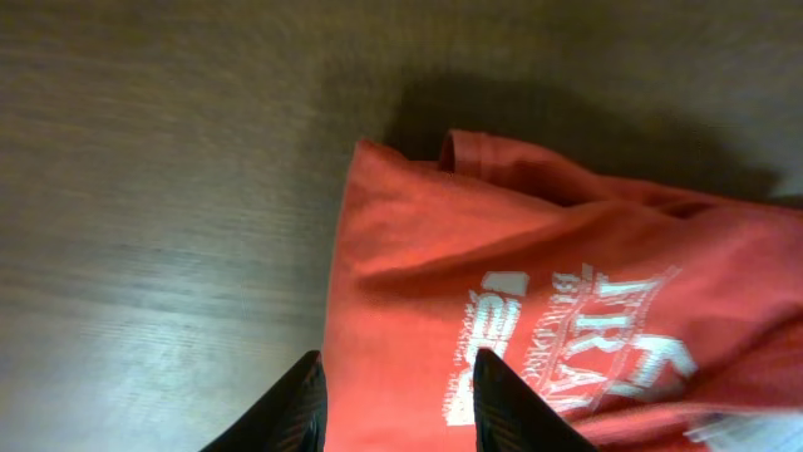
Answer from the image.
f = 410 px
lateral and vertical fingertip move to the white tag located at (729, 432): Right by 0.124 m / down by 0.064 m
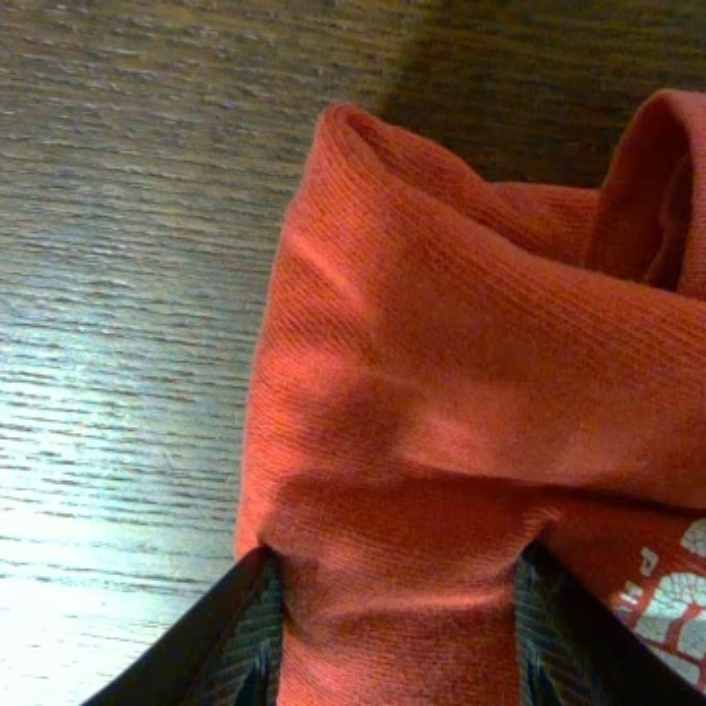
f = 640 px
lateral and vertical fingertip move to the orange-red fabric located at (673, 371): Right by 0.031 m / up by 0.039 m
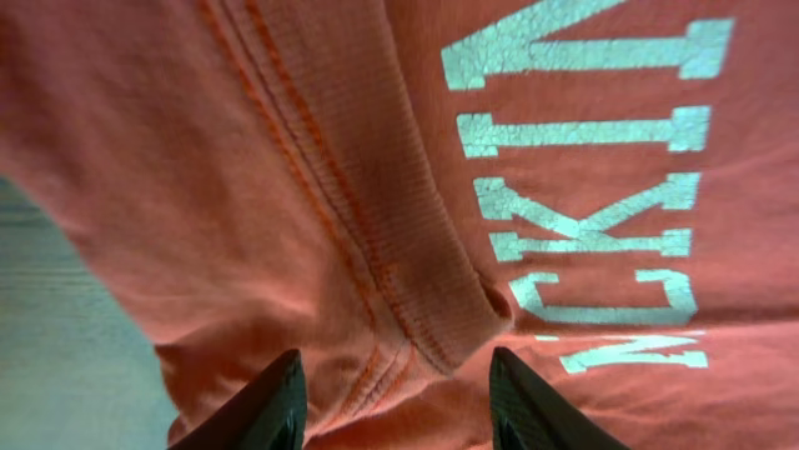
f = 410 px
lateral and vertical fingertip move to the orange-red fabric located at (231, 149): Left by 0.029 m / up by 0.053 m
